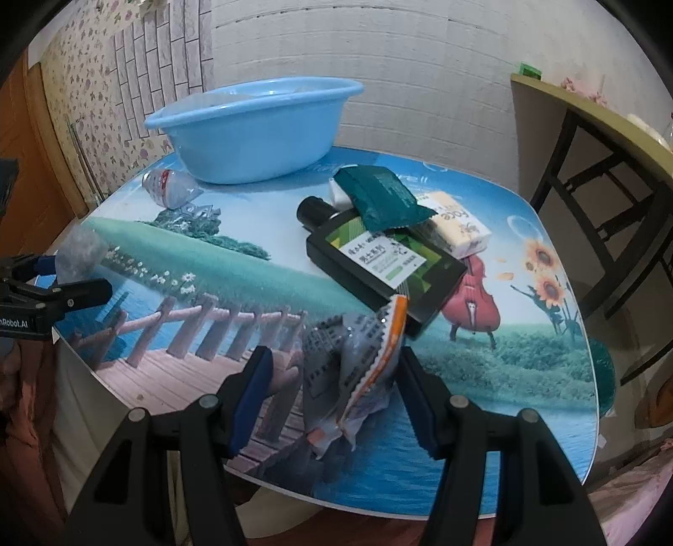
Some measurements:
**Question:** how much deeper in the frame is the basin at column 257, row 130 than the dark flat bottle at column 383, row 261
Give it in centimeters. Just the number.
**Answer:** 3.8

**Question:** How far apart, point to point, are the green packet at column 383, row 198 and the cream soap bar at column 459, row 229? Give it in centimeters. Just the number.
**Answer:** 6.0

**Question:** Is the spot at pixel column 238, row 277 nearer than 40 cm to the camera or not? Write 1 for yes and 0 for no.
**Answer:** 1

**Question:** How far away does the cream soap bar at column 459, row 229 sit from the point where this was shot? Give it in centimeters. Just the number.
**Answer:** 16.9

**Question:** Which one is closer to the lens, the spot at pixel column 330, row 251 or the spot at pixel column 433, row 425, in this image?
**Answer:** spot at pixel column 433, row 425

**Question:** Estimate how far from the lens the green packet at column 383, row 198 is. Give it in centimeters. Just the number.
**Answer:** 16.8

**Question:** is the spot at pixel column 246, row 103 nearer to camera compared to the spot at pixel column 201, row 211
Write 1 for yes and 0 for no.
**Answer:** 1

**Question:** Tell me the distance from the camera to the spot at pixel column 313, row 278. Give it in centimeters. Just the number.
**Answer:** 16.3

